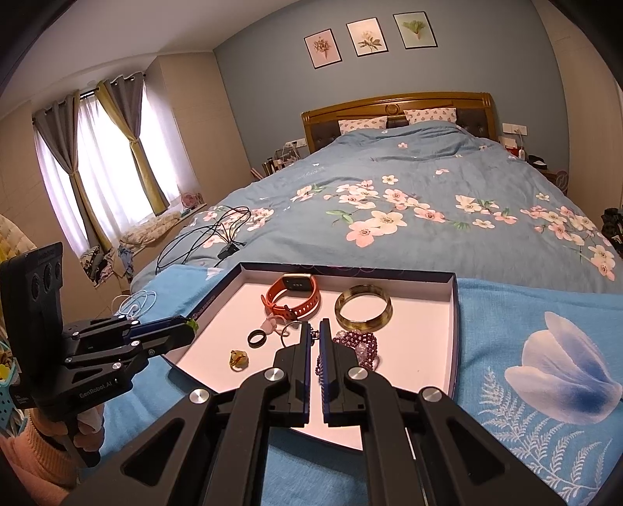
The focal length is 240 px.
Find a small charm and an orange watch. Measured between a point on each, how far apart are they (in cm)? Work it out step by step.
Small charm: pixel (238, 361), depth ≈ 23.0 cm
Orange watch: pixel (288, 281), depth ≈ 30.7 cm
Difference across the image ≈ 9.2 cm
Depth difference = 30.7 - 23.0 = 7.7 cm
Straight-line distance = √(difference across the image² + depth difference²) = √(9.2² + 7.7²) = 12.0 cm
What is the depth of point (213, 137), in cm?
226.1
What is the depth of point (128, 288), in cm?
164.4
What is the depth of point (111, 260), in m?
1.54
